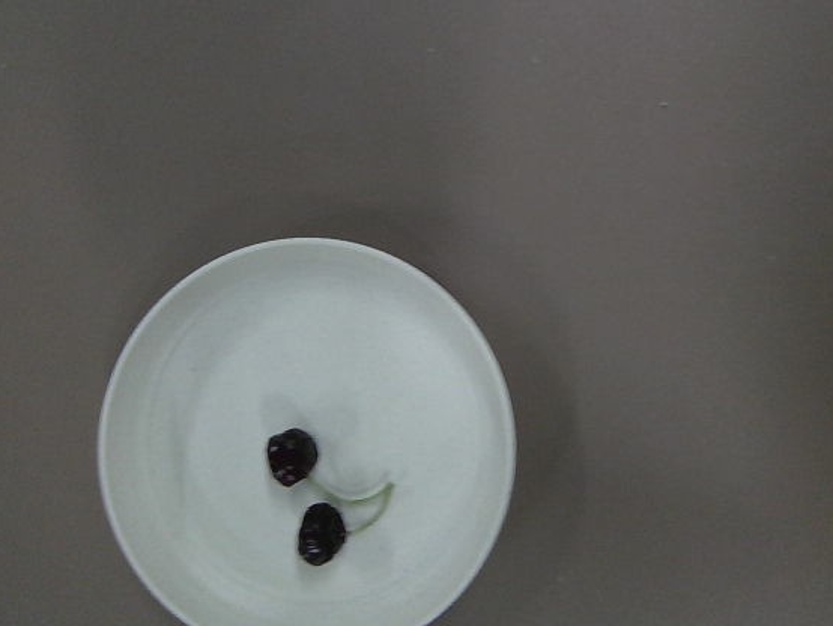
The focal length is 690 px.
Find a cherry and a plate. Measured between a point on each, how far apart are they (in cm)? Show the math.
Cherry: pixel (322, 536), depth ~ 33.3 cm
Plate: pixel (157, 354), depth ~ 33.8 cm
Offset in the image plane ~ 11.9 cm
Depth offset = 33.8 - 33.3 = 0.5 cm
Distance = sqrt(offset in the image plane**2 + depth offset**2) = sqrt(11.9**2 + 0.5**2) = 11.9 cm
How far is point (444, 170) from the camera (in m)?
0.349
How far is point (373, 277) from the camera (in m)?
0.334
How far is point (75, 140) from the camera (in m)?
0.362
